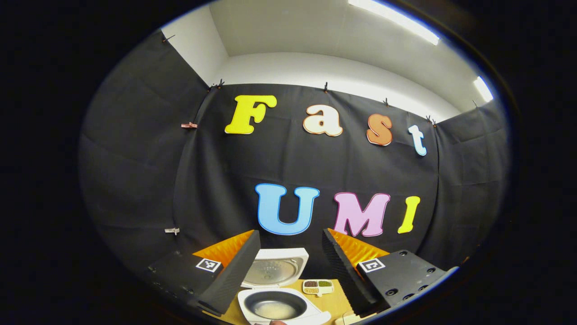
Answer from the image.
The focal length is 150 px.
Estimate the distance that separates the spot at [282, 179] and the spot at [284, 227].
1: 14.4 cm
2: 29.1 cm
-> 2
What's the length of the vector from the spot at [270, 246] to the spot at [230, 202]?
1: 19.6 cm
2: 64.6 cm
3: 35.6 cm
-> 3
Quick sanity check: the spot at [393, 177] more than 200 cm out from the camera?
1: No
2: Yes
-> 1
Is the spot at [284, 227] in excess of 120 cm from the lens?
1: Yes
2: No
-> 2
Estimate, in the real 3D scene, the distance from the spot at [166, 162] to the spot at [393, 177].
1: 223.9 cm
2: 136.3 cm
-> 2
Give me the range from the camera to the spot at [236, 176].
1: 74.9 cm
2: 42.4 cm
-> 1
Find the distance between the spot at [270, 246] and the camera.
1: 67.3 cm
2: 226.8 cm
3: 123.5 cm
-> 1
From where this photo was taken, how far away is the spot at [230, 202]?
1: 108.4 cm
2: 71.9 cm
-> 2
